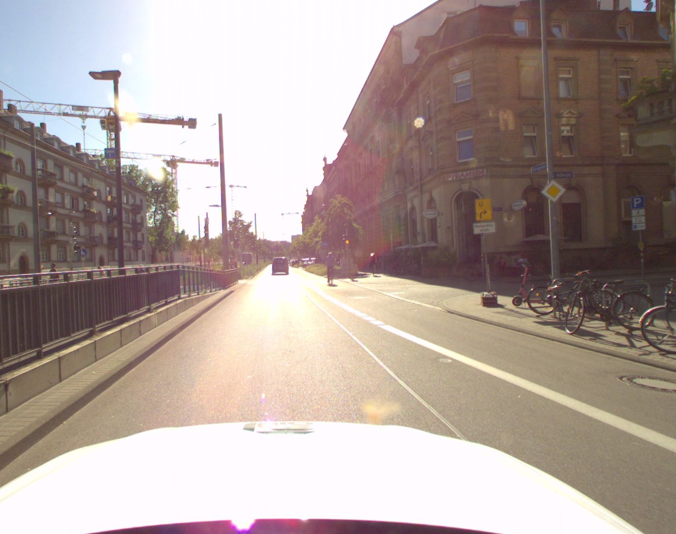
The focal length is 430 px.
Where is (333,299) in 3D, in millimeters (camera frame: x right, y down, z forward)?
(-278, 1146, 15458)

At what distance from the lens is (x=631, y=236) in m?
27.3

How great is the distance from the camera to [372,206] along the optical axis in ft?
143

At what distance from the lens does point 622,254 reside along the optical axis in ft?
88.5

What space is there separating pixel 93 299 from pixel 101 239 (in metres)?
59.9

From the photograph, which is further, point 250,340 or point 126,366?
point 250,340

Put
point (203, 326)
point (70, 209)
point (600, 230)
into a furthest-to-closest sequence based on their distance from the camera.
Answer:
point (70, 209), point (600, 230), point (203, 326)

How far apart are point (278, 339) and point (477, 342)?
3534 millimetres

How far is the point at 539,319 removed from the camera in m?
10.1

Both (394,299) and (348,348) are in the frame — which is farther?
(394,299)

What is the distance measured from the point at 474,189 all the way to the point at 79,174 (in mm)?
48447

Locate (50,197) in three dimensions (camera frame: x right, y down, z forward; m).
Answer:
(-32.24, -7.69, 43.39)

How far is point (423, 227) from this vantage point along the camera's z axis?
31.1 metres

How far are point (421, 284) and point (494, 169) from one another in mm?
8360

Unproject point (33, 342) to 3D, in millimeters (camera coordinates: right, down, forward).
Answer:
(-3360, 829, 4276)

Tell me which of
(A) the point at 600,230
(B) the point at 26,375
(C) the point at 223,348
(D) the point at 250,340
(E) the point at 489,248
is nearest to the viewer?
(B) the point at 26,375

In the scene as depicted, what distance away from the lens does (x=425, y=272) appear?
26420 mm

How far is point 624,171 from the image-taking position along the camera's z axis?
28122 millimetres

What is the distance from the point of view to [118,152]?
745cm

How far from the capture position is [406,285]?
21.4m

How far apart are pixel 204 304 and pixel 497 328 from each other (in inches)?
326

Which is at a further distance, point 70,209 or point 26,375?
point 70,209

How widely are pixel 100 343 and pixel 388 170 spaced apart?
115 feet
